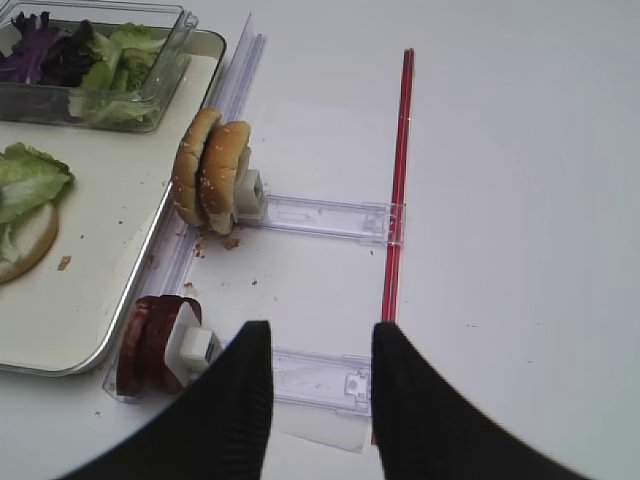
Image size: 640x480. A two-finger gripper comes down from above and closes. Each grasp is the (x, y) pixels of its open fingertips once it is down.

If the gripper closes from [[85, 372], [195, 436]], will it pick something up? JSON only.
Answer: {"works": false, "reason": "slips"}

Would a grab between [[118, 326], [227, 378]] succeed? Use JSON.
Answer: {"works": true}

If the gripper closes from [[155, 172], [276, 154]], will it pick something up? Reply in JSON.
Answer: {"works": true}

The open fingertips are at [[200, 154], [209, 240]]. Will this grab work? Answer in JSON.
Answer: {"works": false, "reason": "finger_hits_object"}

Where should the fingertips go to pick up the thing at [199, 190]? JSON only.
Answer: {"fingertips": [[157, 190], [269, 143]]}

